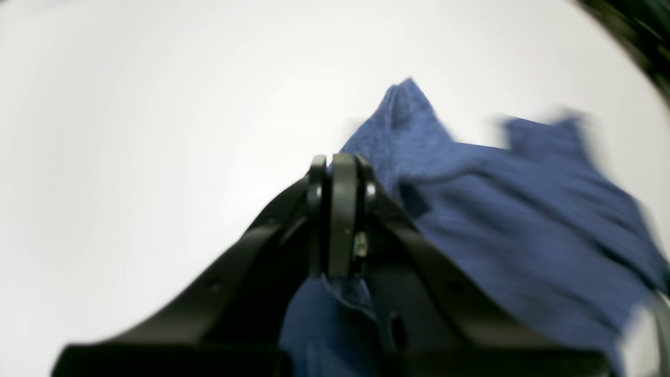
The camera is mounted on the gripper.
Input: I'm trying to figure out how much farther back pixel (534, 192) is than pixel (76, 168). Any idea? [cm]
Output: 4.3 centimetres, approximately.
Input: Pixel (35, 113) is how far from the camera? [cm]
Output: Roughly 24.0 centimetres from the viewpoint.
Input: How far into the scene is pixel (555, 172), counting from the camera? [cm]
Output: The camera is 30.2 centimetres from pixel (555, 172).
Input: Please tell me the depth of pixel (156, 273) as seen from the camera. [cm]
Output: Roughly 20.5 centimetres.
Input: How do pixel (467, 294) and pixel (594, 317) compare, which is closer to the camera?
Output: Looks like pixel (467, 294).
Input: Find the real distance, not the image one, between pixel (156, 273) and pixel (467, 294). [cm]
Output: ~21.9 centimetres
